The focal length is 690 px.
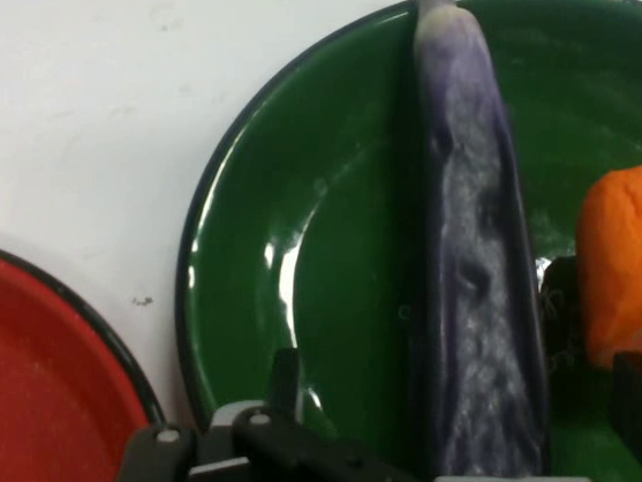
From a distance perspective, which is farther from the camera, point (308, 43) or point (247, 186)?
point (308, 43)

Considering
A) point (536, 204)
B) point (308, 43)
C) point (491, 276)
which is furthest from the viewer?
point (308, 43)

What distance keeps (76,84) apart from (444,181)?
0.569 feet

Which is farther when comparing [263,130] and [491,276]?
[263,130]

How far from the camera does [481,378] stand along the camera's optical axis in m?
0.196

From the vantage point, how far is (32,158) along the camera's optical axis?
29.0 cm

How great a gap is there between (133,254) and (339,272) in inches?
3.15

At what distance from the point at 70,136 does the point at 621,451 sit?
0.238m

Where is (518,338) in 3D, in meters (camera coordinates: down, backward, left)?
(0.028, -0.199, -0.057)

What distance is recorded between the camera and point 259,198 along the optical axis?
0.818ft

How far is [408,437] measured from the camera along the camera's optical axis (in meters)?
0.229

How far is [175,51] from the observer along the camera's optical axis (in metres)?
0.304

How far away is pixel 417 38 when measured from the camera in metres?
0.247

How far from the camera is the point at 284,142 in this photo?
9.96 inches

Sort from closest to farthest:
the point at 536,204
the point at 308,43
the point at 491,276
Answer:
the point at 491,276, the point at 536,204, the point at 308,43

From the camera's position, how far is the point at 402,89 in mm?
265

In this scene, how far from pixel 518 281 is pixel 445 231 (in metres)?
0.026

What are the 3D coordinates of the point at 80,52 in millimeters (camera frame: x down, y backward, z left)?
(-82, -310, 105)

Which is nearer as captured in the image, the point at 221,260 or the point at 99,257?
the point at 221,260

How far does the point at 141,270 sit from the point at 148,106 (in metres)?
0.073

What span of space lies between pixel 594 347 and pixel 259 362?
0.105 meters

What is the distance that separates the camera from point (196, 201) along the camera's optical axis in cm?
23.4

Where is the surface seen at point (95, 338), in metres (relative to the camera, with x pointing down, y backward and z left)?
(0.030, -0.217, 0.069)
